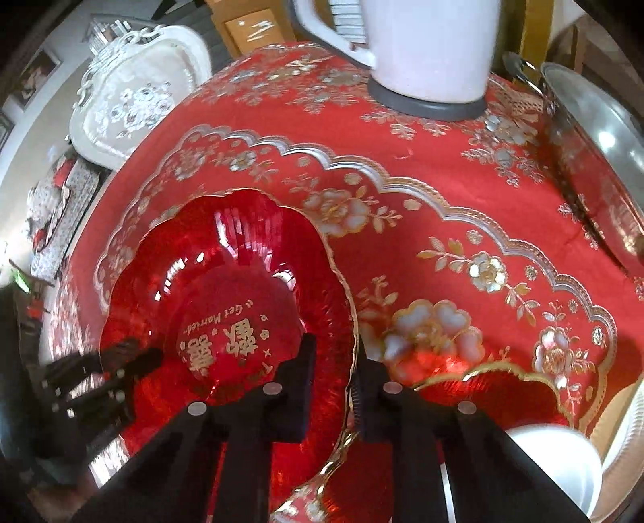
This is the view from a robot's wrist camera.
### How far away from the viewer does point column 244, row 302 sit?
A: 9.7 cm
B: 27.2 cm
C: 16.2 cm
C

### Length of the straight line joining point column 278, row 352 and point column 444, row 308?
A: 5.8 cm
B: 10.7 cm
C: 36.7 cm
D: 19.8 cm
B

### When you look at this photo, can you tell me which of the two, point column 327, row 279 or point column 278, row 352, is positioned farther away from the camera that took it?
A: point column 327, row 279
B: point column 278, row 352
B

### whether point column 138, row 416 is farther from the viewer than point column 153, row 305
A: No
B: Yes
A

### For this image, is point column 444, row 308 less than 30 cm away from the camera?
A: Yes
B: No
A

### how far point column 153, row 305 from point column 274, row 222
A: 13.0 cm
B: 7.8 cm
A

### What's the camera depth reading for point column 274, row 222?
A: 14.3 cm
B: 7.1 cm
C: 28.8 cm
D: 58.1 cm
A

